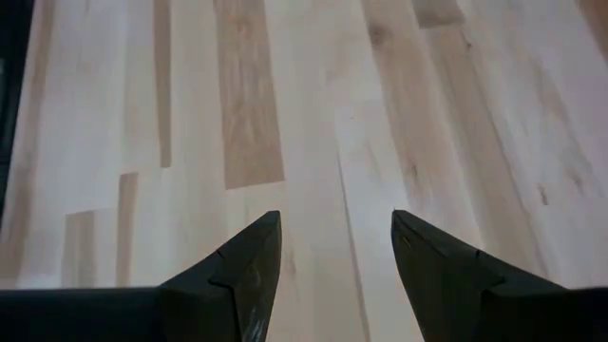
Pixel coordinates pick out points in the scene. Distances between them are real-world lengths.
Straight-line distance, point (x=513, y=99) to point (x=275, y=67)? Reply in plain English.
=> Just about 0.193 metres.
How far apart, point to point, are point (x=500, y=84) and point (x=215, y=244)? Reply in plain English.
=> Somewhere around 0.254 metres.
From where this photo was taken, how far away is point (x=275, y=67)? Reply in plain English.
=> I'd say 0.266 metres.
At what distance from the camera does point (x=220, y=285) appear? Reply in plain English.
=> Roughly 0.059 metres.
